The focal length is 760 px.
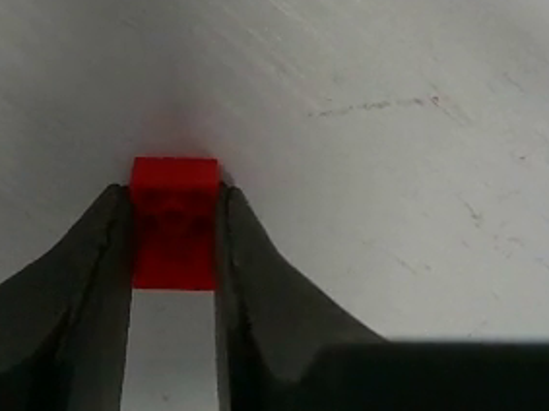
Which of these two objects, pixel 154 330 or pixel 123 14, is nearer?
pixel 123 14

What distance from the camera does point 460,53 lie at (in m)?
0.137

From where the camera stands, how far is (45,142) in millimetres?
141

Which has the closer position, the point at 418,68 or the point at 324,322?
the point at 324,322

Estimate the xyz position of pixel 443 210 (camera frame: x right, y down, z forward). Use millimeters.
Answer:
(33, 1, 154)

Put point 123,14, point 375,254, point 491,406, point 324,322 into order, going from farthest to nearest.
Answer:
point 375,254
point 123,14
point 324,322
point 491,406

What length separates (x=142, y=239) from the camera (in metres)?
0.142

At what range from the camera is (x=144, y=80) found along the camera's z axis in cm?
13.5

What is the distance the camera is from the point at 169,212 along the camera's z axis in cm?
14.0

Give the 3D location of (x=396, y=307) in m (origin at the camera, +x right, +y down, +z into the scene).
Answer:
(0.025, 0.021, 0.166)

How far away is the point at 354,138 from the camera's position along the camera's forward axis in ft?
0.474

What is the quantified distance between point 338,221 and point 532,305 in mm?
47

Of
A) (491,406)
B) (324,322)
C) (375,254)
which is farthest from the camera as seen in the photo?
(375,254)

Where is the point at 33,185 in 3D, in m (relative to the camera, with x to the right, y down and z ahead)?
(-0.047, -0.004, 0.145)

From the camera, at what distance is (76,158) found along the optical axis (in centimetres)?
14.3

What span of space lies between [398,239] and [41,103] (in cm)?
7.5

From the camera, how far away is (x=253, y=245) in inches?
4.51

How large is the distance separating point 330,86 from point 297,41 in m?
0.011

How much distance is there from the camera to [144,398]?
177mm

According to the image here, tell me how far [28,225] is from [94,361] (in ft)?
0.195

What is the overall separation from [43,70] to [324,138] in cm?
5.3

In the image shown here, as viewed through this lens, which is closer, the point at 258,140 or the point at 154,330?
the point at 258,140

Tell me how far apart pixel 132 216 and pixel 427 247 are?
0.060 meters
